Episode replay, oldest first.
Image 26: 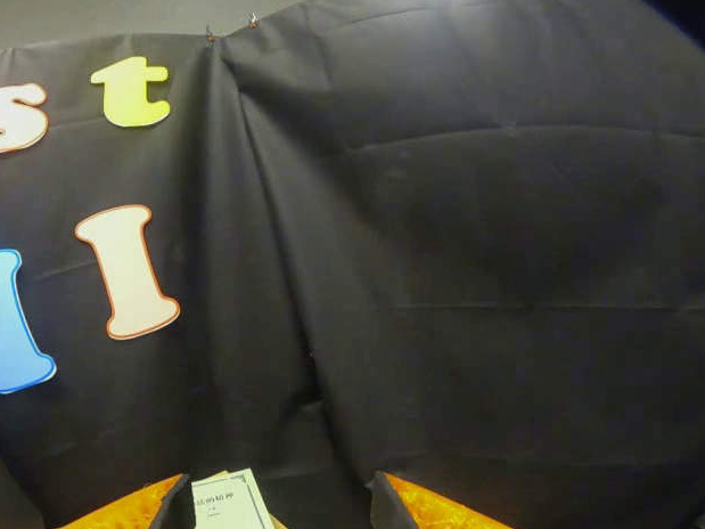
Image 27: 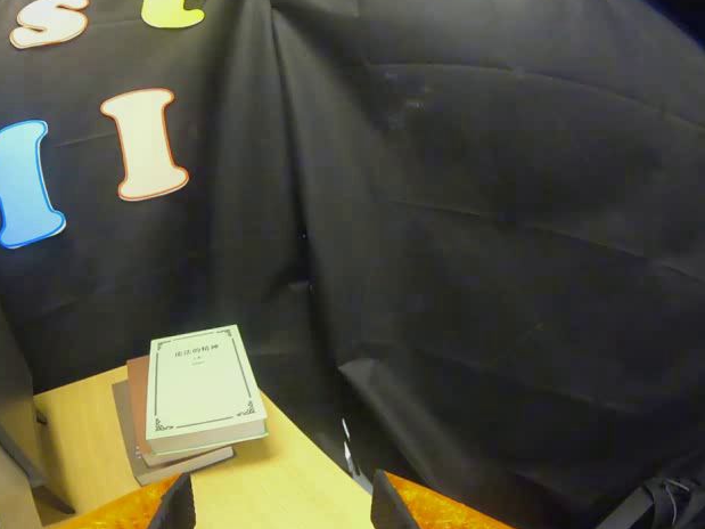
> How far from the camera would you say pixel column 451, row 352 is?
I'd say 722mm.
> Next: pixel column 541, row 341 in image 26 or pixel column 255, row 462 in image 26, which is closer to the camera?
It looks like pixel column 541, row 341 in image 26 is nearer.
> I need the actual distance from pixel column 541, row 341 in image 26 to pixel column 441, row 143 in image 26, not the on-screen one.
417mm or so.
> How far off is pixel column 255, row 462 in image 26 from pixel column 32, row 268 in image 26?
I'd say 641mm.
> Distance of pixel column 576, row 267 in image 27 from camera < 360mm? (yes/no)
no
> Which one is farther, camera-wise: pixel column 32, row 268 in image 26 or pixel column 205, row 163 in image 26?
Pixel column 205, row 163 in image 26 is the more distant one.
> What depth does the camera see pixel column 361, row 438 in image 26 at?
649mm from the camera.
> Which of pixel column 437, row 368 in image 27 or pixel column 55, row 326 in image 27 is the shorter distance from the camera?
Pixel column 55, row 326 in image 27 sits closer.
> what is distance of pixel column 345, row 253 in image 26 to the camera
Its depth is about 684mm.
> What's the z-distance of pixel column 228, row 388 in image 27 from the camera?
Depth: 455mm.
